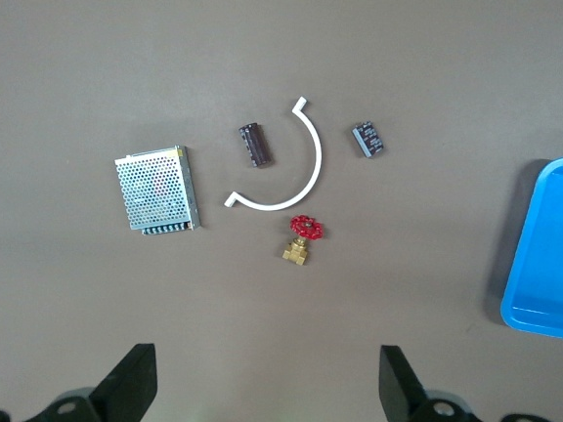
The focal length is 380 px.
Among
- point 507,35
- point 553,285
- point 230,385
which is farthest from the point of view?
point 230,385

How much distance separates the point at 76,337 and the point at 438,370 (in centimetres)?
62.7

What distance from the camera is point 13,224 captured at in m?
0.647

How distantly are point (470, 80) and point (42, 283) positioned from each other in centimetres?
76.5

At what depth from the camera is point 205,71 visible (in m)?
0.579

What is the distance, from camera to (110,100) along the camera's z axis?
59.9 cm

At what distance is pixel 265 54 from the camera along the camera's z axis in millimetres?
566

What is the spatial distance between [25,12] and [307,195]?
51.1 cm

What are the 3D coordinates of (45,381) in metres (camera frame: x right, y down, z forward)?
(-0.430, 0.311, 0.687)

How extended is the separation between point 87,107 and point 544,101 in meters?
0.689

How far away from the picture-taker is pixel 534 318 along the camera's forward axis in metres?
0.567

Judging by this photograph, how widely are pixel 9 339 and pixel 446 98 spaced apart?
0.841m

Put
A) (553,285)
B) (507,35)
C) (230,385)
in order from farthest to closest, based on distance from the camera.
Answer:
1. (230,385)
2. (553,285)
3. (507,35)

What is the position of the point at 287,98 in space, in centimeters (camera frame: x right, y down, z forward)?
(1.0, -16.9, 57.3)

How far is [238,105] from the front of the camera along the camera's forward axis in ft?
1.906

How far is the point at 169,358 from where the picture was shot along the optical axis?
2.156 ft

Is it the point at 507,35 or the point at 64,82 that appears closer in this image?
the point at 507,35

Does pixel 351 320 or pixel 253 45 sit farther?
pixel 351 320

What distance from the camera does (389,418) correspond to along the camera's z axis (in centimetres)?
13.1

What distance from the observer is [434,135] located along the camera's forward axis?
1.837 ft

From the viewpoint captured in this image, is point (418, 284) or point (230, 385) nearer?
point (418, 284)

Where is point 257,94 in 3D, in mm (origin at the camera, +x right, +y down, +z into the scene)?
(-36, -175, 576)

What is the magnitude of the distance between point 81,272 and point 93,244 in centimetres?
5.5
